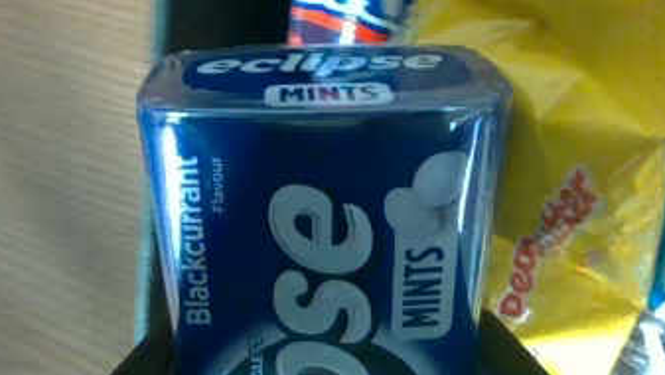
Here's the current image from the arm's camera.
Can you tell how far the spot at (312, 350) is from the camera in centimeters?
7.3
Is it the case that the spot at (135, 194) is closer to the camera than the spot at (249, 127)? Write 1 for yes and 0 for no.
0
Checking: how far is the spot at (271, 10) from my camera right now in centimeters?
12.4
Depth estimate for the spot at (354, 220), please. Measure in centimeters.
6.6
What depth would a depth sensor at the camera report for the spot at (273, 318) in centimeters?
7.1
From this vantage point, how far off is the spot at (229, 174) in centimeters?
6.4
